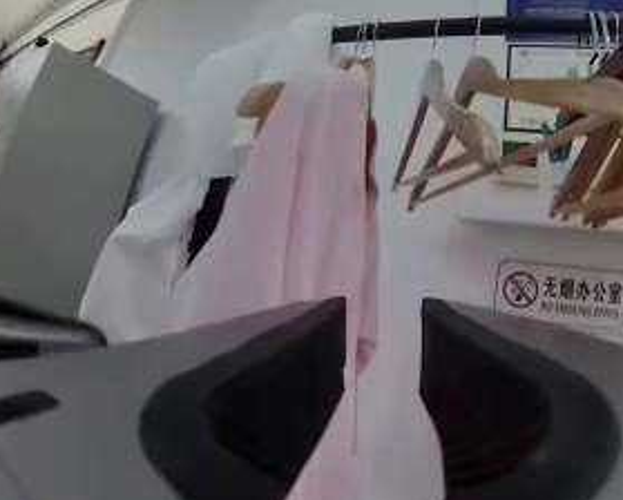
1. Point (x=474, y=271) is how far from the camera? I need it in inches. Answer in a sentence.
Looking through the camera, point (x=474, y=271) is about 23.8 inches away.
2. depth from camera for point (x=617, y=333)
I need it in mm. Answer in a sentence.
In this image, the depth of point (x=617, y=333) is roughly 466 millimetres.
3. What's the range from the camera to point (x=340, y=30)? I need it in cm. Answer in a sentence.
From the lens, point (x=340, y=30) is about 40.4 centimetres away.
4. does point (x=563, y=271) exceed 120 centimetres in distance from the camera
no
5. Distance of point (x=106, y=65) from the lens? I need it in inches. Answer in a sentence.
In camera coordinates, point (x=106, y=65) has a depth of 65.5 inches.
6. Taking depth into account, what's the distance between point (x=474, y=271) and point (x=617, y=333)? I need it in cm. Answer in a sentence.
From point (x=474, y=271) to point (x=617, y=333) it is 28.5 centimetres.
